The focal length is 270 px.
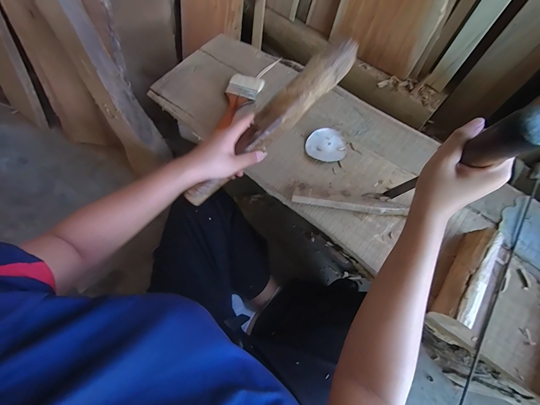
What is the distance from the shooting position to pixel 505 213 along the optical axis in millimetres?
501

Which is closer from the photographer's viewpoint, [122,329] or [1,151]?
[122,329]

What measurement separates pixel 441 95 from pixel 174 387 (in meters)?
0.858

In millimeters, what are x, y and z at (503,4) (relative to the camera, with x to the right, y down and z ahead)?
(485, -410, 550)

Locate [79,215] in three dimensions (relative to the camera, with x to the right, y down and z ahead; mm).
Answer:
(-260, 18, 362)

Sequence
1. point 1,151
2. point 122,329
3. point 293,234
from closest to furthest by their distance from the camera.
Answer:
point 122,329
point 293,234
point 1,151

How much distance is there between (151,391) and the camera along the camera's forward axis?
19.1 centimetres

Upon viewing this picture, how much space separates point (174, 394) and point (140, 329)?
0.058 metres

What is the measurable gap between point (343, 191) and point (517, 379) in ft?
1.313

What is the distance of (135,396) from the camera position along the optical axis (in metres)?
0.180

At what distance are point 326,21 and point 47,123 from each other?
100.1 centimetres

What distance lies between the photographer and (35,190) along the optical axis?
2.814 feet

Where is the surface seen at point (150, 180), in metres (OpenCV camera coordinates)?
(-0.172, -0.032, 0.383)

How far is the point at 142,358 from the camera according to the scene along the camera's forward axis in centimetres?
20.4

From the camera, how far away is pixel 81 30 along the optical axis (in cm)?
57.4

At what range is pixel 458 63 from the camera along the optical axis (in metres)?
0.658

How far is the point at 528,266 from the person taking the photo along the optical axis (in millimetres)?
468

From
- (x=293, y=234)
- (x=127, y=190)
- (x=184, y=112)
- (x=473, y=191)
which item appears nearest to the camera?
(x=473, y=191)

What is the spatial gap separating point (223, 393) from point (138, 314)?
0.101 metres

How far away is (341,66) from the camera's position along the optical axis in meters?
0.449

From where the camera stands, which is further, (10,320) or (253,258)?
(253,258)

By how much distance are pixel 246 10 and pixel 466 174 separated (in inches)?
34.14

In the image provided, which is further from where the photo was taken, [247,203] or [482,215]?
[247,203]
